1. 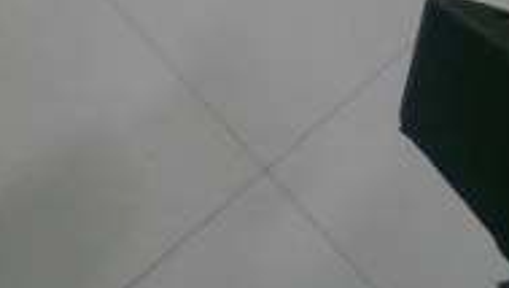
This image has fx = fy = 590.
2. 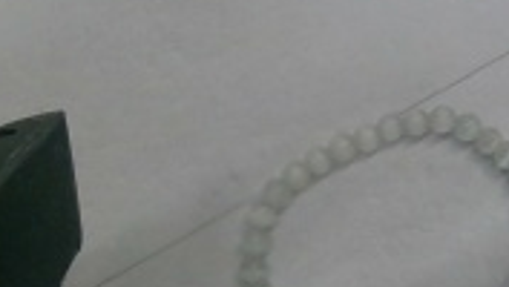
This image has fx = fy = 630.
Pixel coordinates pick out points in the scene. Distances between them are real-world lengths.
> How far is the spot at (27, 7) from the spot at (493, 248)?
11.5cm
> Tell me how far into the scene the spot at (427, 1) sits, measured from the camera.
14.5cm
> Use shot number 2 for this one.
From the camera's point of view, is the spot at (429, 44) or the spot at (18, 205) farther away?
the spot at (429, 44)
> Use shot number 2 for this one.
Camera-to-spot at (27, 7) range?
14.4cm
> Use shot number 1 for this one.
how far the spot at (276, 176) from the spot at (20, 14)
8.0cm
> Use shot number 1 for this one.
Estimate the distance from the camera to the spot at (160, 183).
14.3cm
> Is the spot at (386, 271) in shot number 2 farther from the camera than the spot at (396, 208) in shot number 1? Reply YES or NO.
NO
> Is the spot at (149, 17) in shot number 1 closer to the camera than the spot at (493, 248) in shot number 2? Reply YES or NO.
NO
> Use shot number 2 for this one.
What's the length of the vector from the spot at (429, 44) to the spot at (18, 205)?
9.7cm
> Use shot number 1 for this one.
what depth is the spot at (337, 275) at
14.9cm
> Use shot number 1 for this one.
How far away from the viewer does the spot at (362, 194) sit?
16.0cm
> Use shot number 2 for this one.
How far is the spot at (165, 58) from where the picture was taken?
14.1cm
